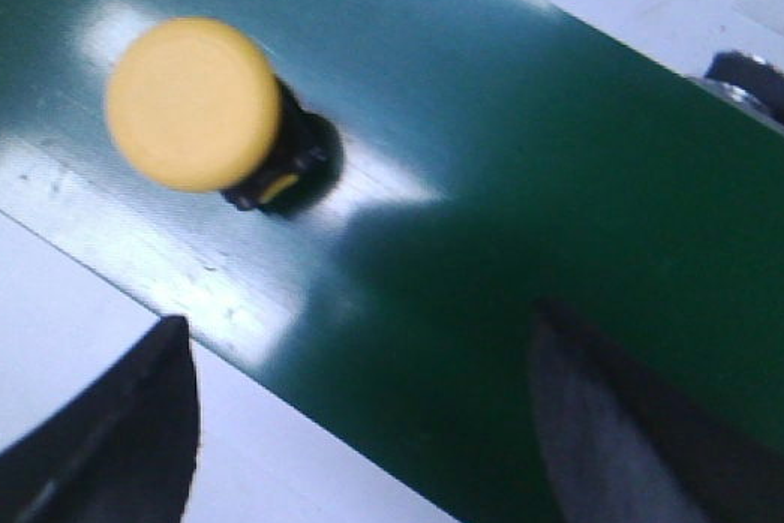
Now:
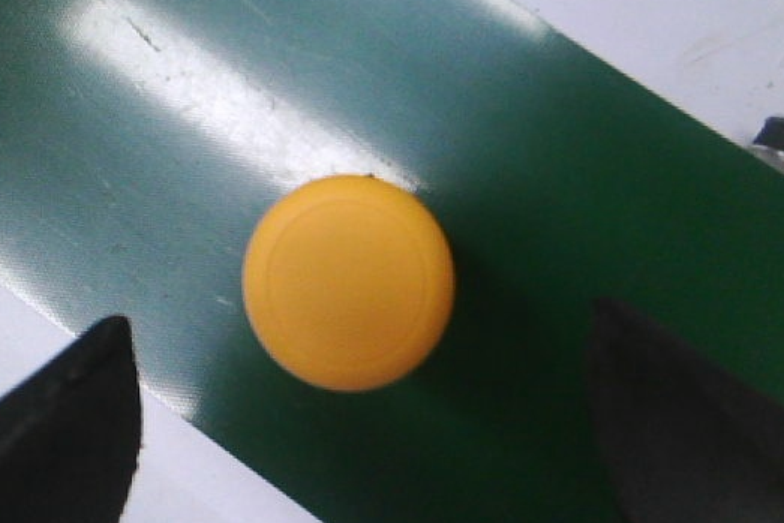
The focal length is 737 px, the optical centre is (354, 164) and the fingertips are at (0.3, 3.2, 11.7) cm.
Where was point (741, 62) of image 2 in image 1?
[695, 8]
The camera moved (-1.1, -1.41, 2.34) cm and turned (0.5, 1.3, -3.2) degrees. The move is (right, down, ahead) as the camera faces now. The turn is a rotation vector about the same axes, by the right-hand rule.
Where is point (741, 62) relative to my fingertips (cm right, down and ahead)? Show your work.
In image 1: (695, 8)
Lens distortion: small
Without the rotation = (695, 8) rotated by (-0.5, -1.3, 3.2) degrees = (682, 35)
Shift in x = 682 - 741 = -59 px
Pixels from centre = 682 - 354 = 328 px
Depth = (focal length * move right - pixels from centre * move ahead) / shift = (737 * (-1.1) - 328 * 2.34) / (-59) = (-810.7 - 767.52) / (-59) = -1578.22 / (-59) = 26.7 cm
Right of the camera ~ 13.8 cm
Down from the camera ~ -3.7 cm
From the fingertips = (right, down, depth) - fingertips = (13.8, -3.7, 26.7) - (0.3, 3.2, 11.7) = (13.5, -6.9, 15.0) cm
Would the fingertips close on that exact spot? no
